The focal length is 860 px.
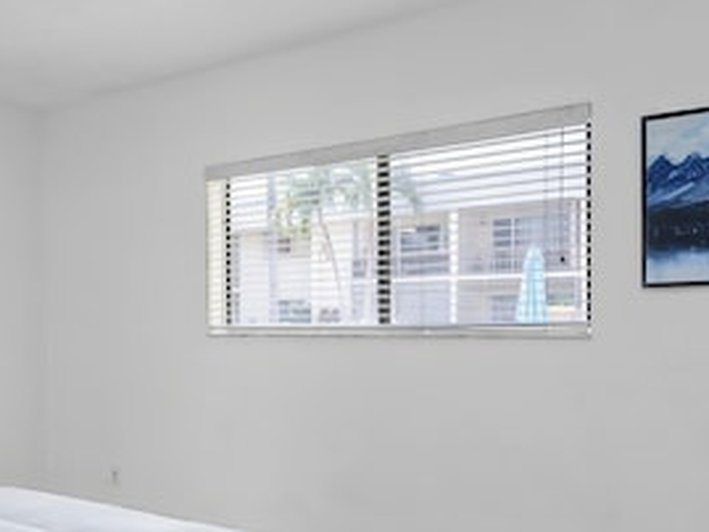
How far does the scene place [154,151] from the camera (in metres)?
4.72

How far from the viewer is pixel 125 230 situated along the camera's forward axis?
4.79 m

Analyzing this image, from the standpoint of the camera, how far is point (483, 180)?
382 centimetres

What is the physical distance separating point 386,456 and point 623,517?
0.99 meters

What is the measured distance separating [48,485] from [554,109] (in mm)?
3524

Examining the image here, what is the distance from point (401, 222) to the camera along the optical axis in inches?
158

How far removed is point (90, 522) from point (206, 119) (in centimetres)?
257

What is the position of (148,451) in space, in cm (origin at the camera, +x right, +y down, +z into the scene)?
(-114, 103, 461)

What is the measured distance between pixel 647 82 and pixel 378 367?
1543 millimetres

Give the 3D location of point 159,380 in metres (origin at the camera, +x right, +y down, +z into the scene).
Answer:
(-1.07, 0.63, 4.61)

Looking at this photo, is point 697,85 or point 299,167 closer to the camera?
point 697,85

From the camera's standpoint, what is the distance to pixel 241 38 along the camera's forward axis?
4.11 metres

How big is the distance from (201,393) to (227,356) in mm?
264

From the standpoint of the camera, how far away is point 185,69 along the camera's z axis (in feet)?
14.9

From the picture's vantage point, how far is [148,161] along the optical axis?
15.5 ft

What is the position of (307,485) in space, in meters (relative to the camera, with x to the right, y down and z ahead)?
(-0.23, 1.06, 4.09)

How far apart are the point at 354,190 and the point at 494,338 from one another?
0.98 metres

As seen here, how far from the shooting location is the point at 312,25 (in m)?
3.98

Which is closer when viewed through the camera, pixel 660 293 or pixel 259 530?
pixel 660 293

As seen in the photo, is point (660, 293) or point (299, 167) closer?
point (660, 293)

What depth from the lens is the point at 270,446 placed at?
4227 millimetres
